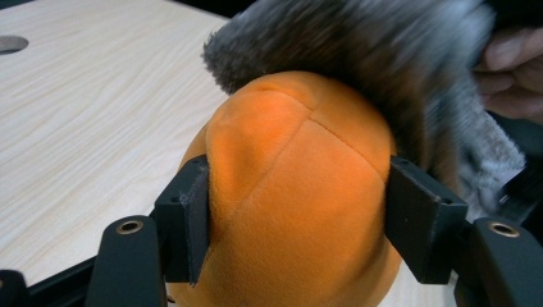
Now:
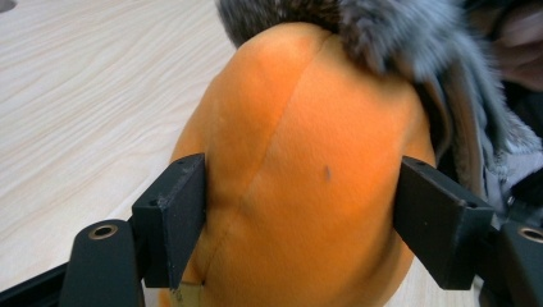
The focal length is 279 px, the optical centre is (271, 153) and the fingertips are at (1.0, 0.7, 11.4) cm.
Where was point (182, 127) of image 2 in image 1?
[184, 152]
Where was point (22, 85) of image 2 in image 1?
[41, 119]
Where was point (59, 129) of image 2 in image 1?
[77, 159]
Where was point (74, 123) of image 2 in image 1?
[90, 153]
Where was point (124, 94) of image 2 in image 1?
[131, 123]
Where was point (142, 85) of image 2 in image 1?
[147, 114]
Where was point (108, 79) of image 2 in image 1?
[116, 110]
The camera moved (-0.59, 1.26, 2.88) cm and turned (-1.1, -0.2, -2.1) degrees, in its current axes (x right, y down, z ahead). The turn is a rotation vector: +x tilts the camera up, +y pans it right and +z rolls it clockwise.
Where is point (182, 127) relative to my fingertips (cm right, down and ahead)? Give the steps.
Same point in image 1: (184, 152)
Lens distortion: small
Corrected for the turn = (184, 152) rotated by (1.1, 0.2, 2.1) degrees = (185, 143)
Shift in y = 143 - 127 = 16 px
Pixels from centre = 143 - 153 = -10 px
Depth = (focal length * move down - pixels from centre * move ahead) / shift = (279 * 1.26 - (-10) * 2.88) / 16 = (351.54 - (-28.8)) / 16 = 380.34 / 16 = 23.8 cm
Right of the camera = (x - centre x) * depth / focal length = (182 - 271) * 23.8 / 279 = -7.6 cm
Down from the camera = (y - centre y) * depth / focal length = (127 - 153) * 23.8 / 279 = -2.2 cm
From the fingertips = (right, down, depth) - fingertips = (-7.6, -2.2, 23.8) - (1.0, 0.7, 11.4) = (-8.6, -2.9, 12.4) cm
Would the fingertips close on that exact spot? no
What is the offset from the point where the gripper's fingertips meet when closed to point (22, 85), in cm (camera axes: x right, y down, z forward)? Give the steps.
Same point in image 1: (41, 119)
Lens distortion: small
Corrected for the turn = (41, 119) rotated by (1.1, 0.2, 2.1) degrees = (43, 105)
Shift in x = 43 - 22 = 21 px
Pixels from centre = 43 - 271 = -228 px
Depth = (focal length * move right - pixels from centre * move ahead) / shift = (279 * (-0.59) - (-228) * 2.88) / 21 = (-164.61 - (-656.64)) / 21 = 492.03 / 21 = 23.4 cm
Right of the camera: about -21.1 cm
Down from the camera: about -5.8 cm
From the fingertips = (right, down, depth) - fingertips = (-21.1, -5.8, 23.4) - (1.0, 0.7, 11.4) = (-22.1, -6.5, 12.0) cm
Would the fingertips close on that exact spot? no
